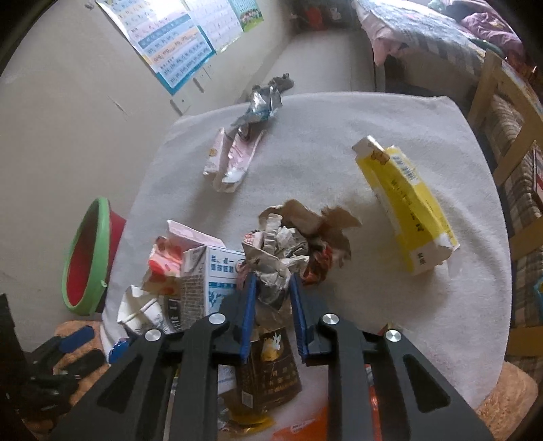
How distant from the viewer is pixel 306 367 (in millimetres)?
147

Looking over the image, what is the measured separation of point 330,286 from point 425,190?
0.399 feet

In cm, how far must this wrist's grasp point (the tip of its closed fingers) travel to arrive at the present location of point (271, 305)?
1.4

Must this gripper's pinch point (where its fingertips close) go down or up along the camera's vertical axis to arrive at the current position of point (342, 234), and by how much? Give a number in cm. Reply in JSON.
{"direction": "up", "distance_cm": 3.2}

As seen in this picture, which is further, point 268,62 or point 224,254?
point 268,62

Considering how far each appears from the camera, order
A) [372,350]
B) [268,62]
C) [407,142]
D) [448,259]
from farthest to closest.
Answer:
[268,62], [407,142], [448,259], [372,350]

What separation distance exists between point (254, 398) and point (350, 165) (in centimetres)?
23.1

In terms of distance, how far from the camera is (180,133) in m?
0.339

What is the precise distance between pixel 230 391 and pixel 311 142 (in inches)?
10.65

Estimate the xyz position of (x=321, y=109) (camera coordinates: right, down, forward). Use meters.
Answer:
(0.070, -0.166, 0.251)

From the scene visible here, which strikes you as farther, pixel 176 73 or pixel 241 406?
pixel 176 73

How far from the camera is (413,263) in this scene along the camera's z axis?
0.132 meters

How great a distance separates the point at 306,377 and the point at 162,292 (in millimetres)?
141

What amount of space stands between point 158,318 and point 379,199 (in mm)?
211

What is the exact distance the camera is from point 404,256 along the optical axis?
14.7 centimetres

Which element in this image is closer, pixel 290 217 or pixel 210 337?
pixel 210 337

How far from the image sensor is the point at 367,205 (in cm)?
18.5

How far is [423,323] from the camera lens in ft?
0.422

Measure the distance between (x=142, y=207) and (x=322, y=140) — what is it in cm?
28.7

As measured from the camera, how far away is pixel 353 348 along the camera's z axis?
5.9 centimetres

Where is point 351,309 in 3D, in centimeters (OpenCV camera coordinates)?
(6.6, 6.8, 15.6)

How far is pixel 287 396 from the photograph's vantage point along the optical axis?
0.121 metres

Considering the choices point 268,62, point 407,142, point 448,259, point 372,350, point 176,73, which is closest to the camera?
point 372,350

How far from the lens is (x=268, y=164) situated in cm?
24.0

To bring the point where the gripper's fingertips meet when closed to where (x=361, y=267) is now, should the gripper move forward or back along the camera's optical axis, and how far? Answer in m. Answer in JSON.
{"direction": "forward", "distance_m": 0.037}

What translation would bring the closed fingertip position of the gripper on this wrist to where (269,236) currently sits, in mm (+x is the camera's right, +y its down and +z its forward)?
(-3, -31, 10)

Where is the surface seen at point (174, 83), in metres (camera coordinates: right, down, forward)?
(-0.380, -0.568, 0.605)
